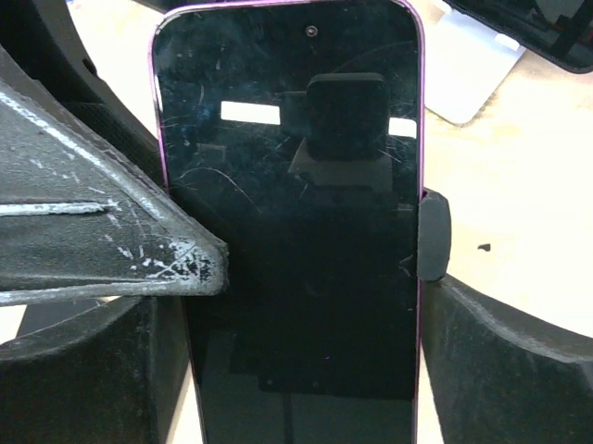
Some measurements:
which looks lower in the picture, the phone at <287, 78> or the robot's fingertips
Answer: In the picture, the robot's fingertips appear lower than the phone at <287, 78>.
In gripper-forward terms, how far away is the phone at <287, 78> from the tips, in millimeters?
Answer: I'd say 13 millimeters.
